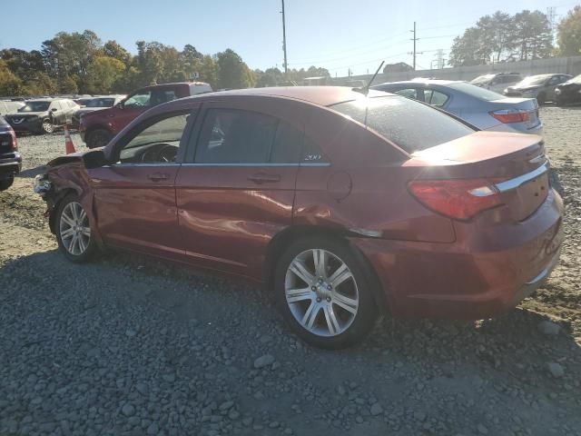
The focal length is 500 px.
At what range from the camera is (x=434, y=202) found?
273cm

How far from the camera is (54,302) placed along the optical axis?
4.18 metres

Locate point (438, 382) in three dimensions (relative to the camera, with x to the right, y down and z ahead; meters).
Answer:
(0.85, 0.95, 2.87)

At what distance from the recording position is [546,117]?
1773 cm

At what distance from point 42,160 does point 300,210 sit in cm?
1222

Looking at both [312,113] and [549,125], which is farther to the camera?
[549,125]

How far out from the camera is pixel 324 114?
330 centimetres

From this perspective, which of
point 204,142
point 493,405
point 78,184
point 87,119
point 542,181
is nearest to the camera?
point 493,405

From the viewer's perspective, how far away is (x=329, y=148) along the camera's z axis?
3160mm

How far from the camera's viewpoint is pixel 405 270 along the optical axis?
9.38ft

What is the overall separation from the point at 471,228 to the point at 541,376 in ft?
3.24

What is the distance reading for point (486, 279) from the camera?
2.70 meters

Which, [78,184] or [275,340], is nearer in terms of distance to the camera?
[275,340]

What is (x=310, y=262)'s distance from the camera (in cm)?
332

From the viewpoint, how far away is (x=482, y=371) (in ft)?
9.62

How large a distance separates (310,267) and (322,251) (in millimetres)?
207

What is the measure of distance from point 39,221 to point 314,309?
16.7ft

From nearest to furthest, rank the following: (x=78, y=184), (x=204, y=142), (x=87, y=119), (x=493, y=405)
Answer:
(x=493, y=405) < (x=204, y=142) < (x=78, y=184) < (x=87, y=119)

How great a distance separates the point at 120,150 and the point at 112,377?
227cm

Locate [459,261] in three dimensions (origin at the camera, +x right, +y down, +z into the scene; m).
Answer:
(0.92, 0.23, 2.71)

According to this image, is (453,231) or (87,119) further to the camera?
(87,119)

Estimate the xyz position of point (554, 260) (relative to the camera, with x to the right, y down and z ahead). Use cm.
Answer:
(167, 27, 316)

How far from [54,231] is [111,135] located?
9.33m
